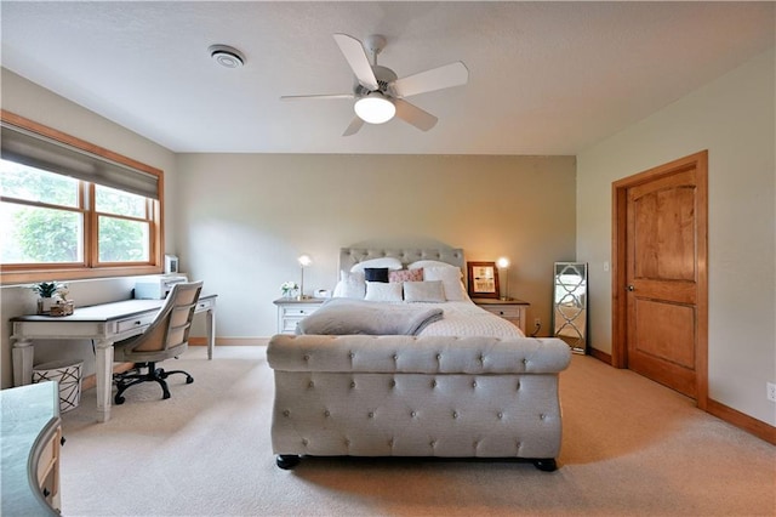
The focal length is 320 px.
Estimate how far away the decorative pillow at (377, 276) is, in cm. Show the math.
Endpoints: (364, 275), (388, 275)
True span ≈ 30.0 cm
Span in the image = 388 - 364 = 24 px
Depth = focal length * true span / span in the image = 320 * 30.0 / 24 = 400.0 cm
